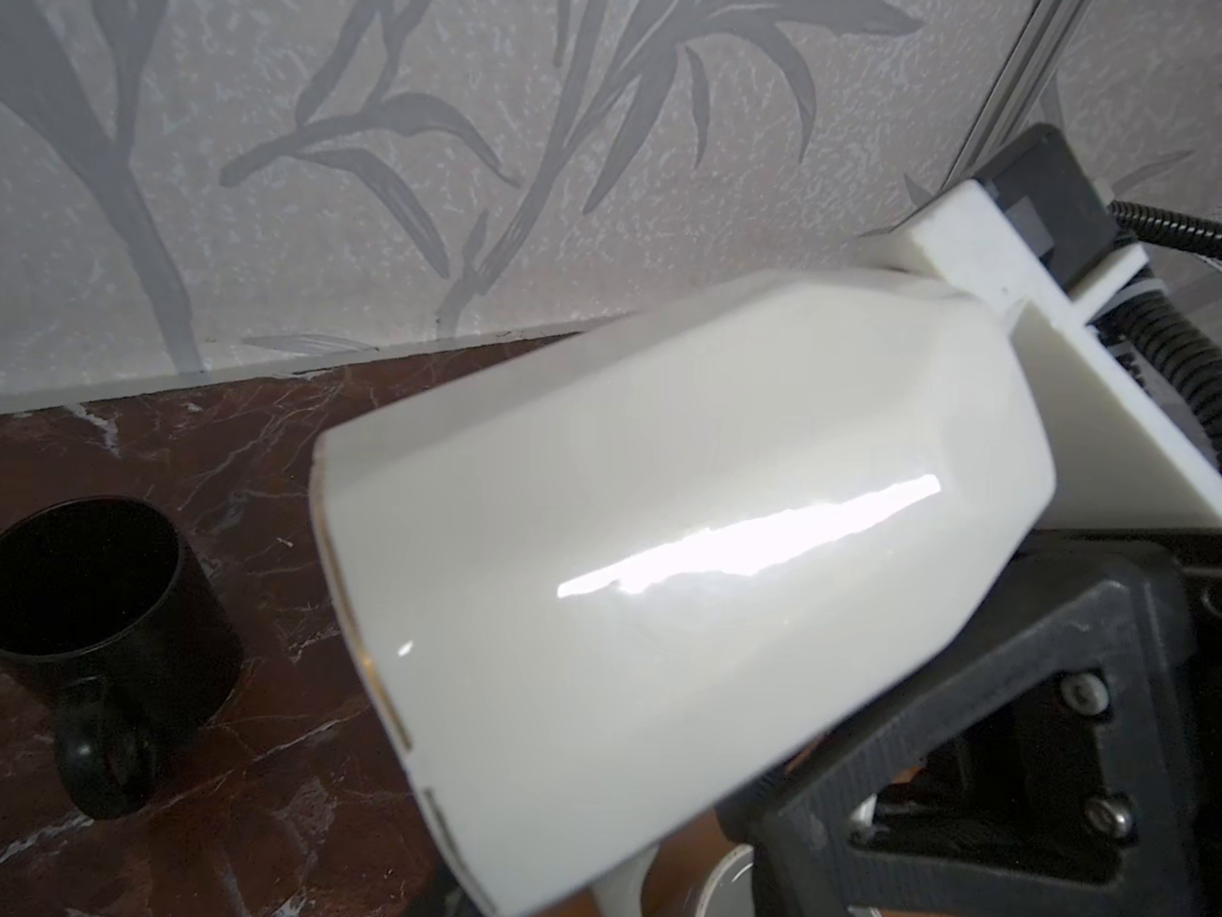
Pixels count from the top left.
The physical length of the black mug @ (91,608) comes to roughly 12.6 cm.
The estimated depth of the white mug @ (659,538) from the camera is 8.0 cm.
